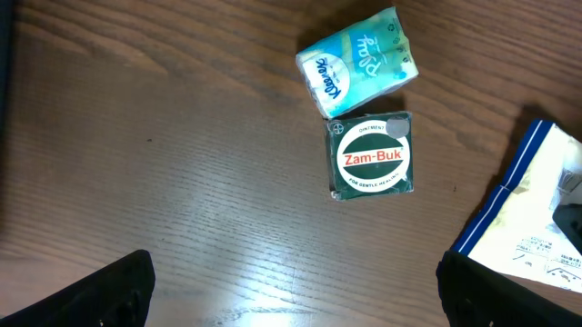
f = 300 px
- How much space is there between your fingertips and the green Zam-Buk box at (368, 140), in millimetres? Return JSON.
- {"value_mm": 148}
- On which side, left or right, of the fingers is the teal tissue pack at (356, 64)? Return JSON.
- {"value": "right"}
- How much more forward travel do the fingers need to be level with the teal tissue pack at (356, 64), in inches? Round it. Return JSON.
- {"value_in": 6}
